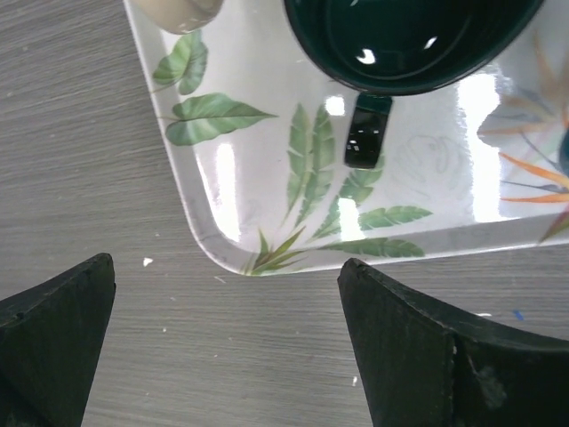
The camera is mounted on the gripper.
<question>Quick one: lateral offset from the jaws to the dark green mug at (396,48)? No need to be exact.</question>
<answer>4 inches to the right</answer>
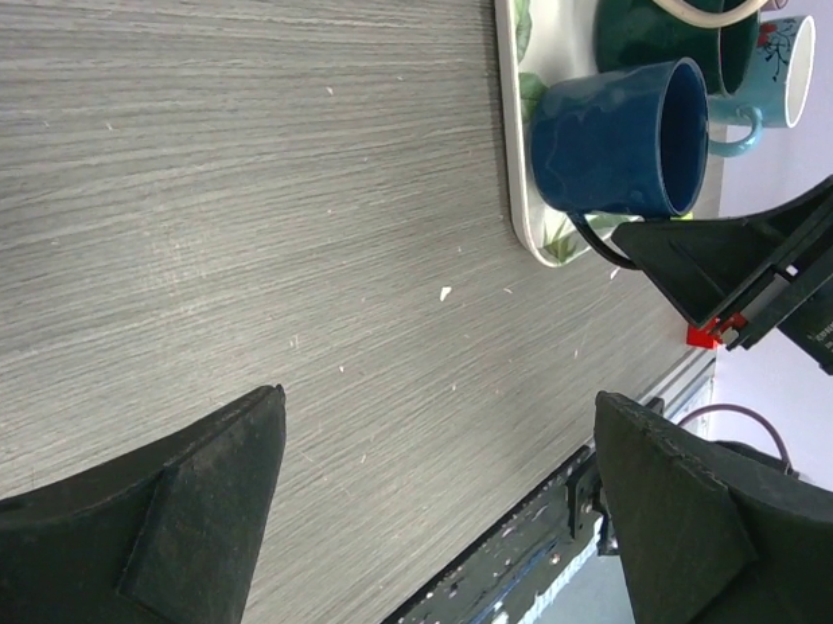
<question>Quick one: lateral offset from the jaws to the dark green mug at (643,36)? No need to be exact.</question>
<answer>5 inches to the right</answer>
